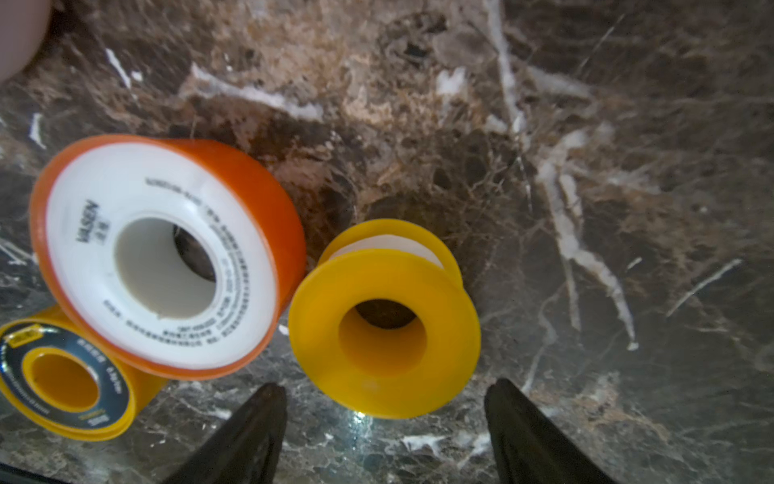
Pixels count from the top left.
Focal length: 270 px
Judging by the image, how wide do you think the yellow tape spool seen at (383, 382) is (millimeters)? Approximately 57 mm.
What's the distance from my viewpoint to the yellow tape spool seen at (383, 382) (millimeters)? The camera is 88 mm from the yellow tape spool seen at (383, 382).
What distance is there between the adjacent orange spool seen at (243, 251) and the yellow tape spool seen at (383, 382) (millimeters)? I'd say 57 mm.
